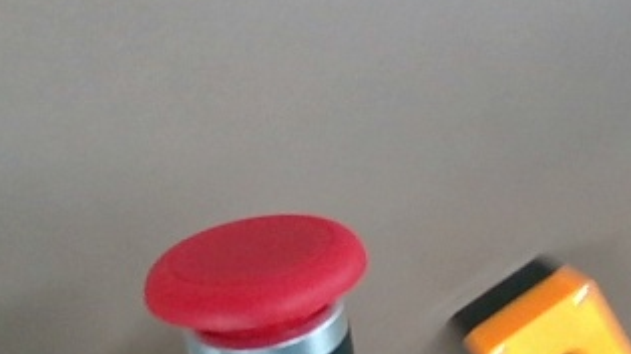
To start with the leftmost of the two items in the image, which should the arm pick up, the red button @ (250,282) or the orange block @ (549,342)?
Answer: the red button
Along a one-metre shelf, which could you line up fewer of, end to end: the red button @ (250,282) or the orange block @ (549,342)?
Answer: the orange block
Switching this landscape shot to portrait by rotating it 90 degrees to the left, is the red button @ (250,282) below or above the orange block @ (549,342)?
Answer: below
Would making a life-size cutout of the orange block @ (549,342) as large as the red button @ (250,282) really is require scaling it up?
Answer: no
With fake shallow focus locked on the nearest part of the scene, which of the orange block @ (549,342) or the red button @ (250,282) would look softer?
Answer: the orange block
